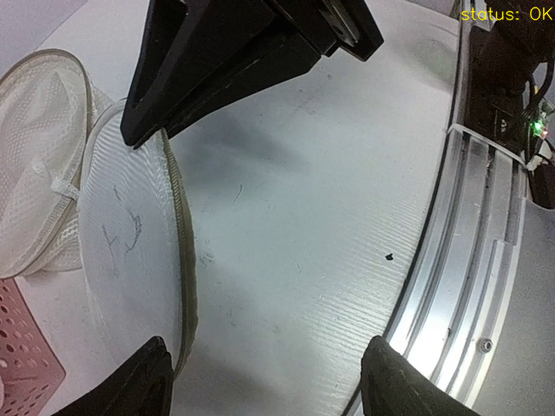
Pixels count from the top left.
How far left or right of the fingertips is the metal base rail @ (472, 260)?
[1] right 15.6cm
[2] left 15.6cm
[1] right 15.6cm

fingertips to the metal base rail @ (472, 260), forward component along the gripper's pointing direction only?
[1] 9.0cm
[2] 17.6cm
[1] 9.0cm

